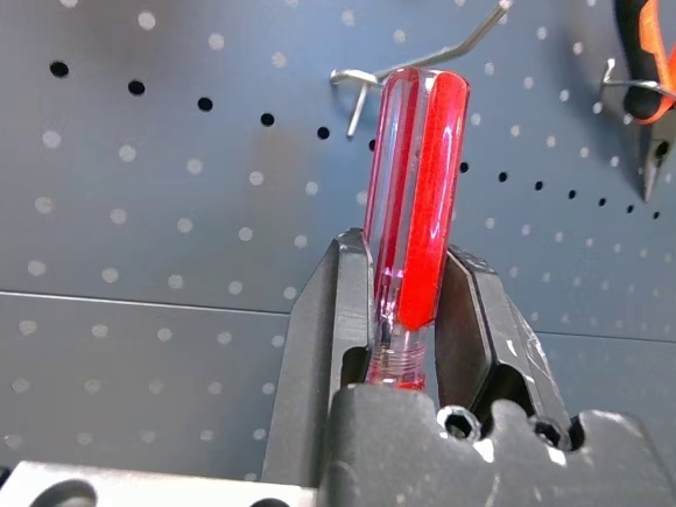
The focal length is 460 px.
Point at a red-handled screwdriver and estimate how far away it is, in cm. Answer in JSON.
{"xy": [416, 197], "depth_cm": 15.7}
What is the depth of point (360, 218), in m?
0.223
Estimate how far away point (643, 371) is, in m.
0.297
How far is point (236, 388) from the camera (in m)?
0.222
